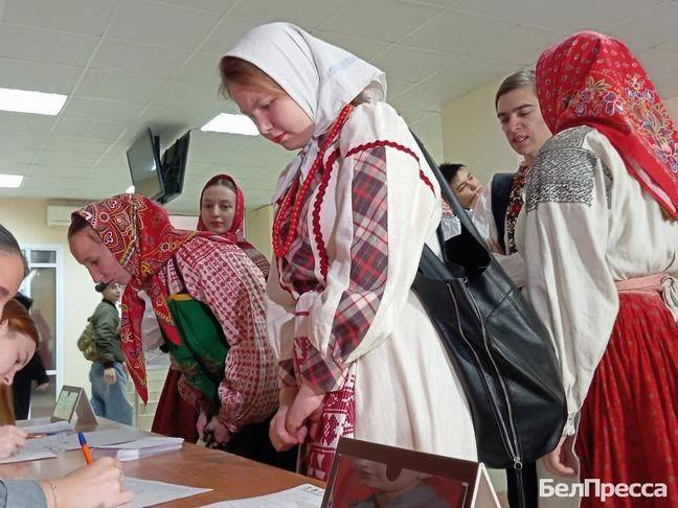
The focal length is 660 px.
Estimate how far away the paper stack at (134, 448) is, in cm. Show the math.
Opposite edges: (95, 447), (183, 440)
True size ~ 18.5 cm
Size in the image = sqrt((183 - 95)**2 + (447 - 440)**2) = 88 px
Depth = focal length * true size / size in the image = 660 * 18.5 / 88 = 138.8 cm
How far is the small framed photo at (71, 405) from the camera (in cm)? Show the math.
Opposite edges: (53, 410), (97, 423)
True size ~ 15.3 cm
Size in the image = sqrt((97 - 53)**2 + (423 - 410)**2) = 46 px
Depth = focal length * true size / size in the image = 660 * 15.3 / 46 = 219.5 cm
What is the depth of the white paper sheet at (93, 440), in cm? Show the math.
Opposite edges: (29, 445), (142, 432)
True size ~ 27.8 cm
Size in the image = sqrt((142 - 29)**2 + (445 - 432)**2) = 114 px
Depth = focal length * true size / size in the image = 660 * 27.8 / 114 = 160.9 cm
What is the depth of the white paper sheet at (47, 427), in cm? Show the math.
Opposite edges: (24, 431), (72, 425)
True size ~ 14.3 cm
Size in the image = sqrt((72 - 24)**2 + (431 - 425)**2) = 48 px
Depth = focal length * true size / size in the image = 660 * 14.3 / 48 = 196.6 cm
